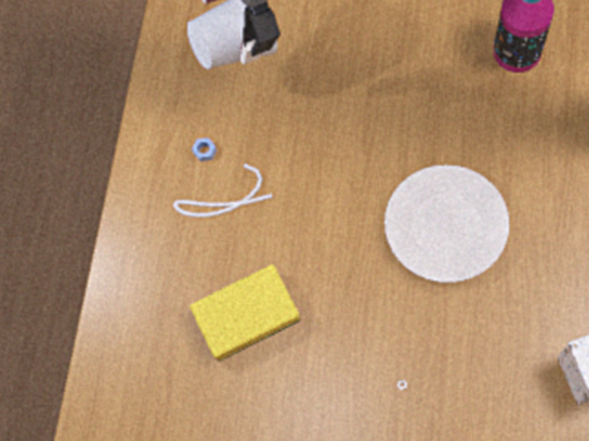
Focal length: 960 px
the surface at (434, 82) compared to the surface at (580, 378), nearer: The surface at (580, 378).
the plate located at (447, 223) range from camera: 3.9 feet.
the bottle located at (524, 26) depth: 3.8 feet.
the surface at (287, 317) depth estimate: 3.8 feet.
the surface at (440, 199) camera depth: 3.9 feet.
